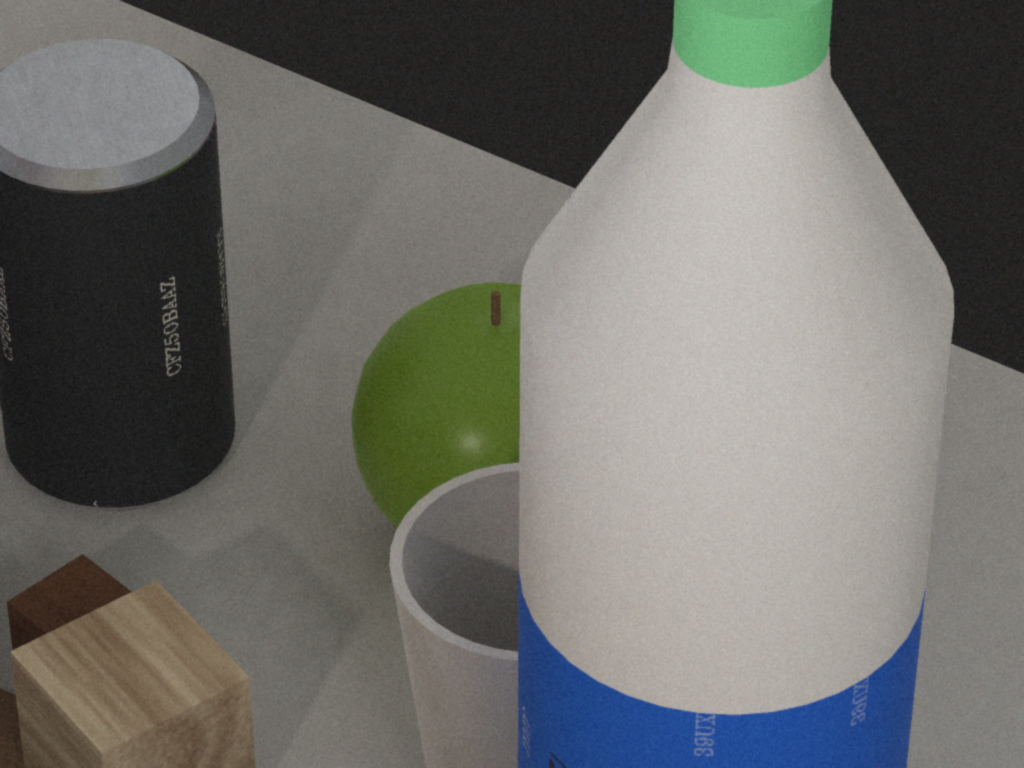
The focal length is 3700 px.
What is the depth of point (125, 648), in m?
0.94
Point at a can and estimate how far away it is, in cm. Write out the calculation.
Pixel: (112, 276)
Endpoints: (94, 39), (123, 509)
Span in the image = √((123 - 94)² + (509 - 39)²) = 471 px
Actual span ≈ 13.3 cm
Distance from the camera = focal length × actual span / span in the image = 3700 × 13.3 / 471 = 104.5 cm
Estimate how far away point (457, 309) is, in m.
1.00
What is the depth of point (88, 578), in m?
0.99
